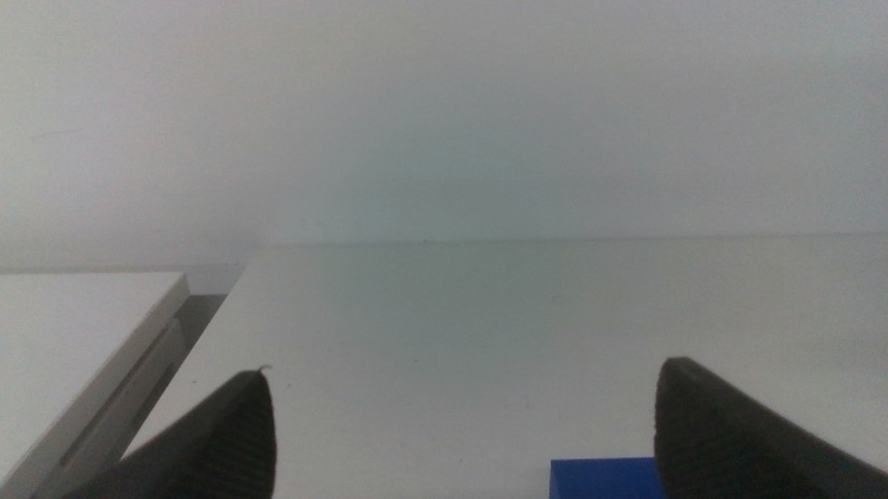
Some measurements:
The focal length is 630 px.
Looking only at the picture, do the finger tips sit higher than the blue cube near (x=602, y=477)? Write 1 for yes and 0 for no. 1
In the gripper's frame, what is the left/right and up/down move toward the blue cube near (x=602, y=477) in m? right 0.07m; down 0.14m
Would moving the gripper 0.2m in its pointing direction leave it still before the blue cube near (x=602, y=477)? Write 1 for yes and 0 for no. 0
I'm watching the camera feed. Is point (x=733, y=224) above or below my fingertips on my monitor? above
